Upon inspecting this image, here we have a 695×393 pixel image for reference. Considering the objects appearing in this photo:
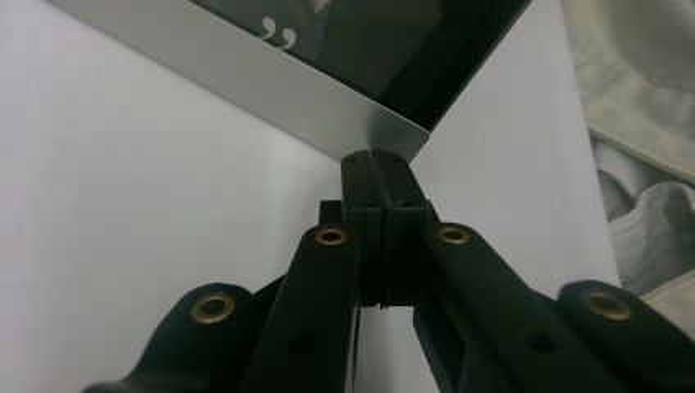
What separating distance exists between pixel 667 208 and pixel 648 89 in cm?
6.2

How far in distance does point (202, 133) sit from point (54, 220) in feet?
0.154

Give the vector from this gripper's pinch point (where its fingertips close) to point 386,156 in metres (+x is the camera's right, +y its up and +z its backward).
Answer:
(0.006, 0.006, 0.010)

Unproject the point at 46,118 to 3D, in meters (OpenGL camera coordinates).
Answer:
(-0.091, 0.024, -0.106)

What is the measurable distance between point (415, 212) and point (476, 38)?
1.53 inches

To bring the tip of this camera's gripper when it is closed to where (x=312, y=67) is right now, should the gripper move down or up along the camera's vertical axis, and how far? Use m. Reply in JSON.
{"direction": "up", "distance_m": 0.028}

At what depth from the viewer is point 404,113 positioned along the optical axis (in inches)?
3.57

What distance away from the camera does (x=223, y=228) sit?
105 millimetres

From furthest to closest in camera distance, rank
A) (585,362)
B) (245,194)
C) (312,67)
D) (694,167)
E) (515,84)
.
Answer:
(694,167) → (515,84) → (245,194) → (312,67) → (585,362)

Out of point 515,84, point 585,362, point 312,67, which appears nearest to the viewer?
point 585,362

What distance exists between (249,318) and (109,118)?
89 mm

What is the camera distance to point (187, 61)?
0.104 m

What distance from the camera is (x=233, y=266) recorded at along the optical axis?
0.103m

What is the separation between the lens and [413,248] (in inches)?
3.13

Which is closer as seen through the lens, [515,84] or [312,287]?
[312,287]

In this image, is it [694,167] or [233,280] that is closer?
[233,280]

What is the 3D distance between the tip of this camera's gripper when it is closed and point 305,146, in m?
0.021

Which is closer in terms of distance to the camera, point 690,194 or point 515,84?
point 515,84

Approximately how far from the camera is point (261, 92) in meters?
0.100

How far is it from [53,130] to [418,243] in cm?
11.1

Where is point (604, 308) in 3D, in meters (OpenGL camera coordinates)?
(0.042, -0.019, -0.058)

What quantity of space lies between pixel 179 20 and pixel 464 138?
9.6cm

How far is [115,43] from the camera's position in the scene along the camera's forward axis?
116 mm

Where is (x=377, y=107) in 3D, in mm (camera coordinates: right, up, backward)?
(8, 22, -89)

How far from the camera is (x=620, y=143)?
0.550 ft

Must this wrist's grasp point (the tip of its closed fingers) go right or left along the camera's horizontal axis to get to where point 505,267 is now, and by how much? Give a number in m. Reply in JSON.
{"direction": "right", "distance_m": 0.024}

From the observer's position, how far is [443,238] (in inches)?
2.89
